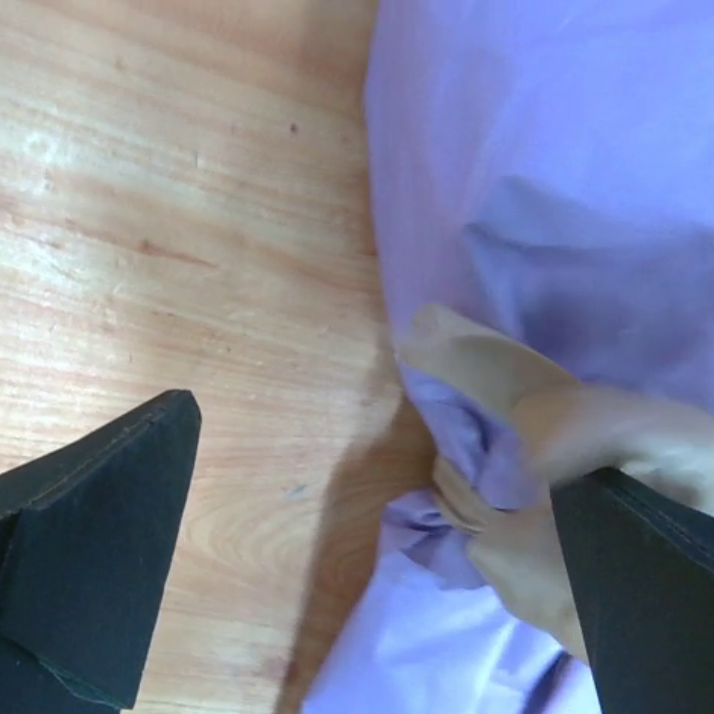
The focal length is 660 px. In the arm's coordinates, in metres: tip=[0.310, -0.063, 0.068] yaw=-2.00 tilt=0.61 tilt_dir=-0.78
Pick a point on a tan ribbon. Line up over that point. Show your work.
Tan ribbon: pixel (657, 433)
Going straight down, the gripper lands at: (323, 376)
Gap right in the picture ≈ 0.047 m
Gap up in the picture ≈ 0.016 m (as if seen from straight overhead; perspective puts the point's pixel below the landing spot)
Picture right, in the arm's axes = (cos(yaw), sin(yaw)) = (cos(-2.00), sin(-2.00)) = (-0.416, -0.909)
Picture up, in the arm's axes = (-sin(yaw), cos(yaw)) = (0.909, -0.416)
Move = gap right × picture right + gap up × picture up = 0.047 × (-0.416, -0.909) + 0.016 × (0.909, -0.416) = (-0.005, -0.049) m
Target = tip + move = (0.310, -0.063) + (-0.005, -0.049) = (0.305, -0.112) m
Distance to move = √((-0.005)² + (-0.049)²) = 0.049 m
Lined up to begin with (within 0.02 m)? 0.049 ≥ 0.02, so no
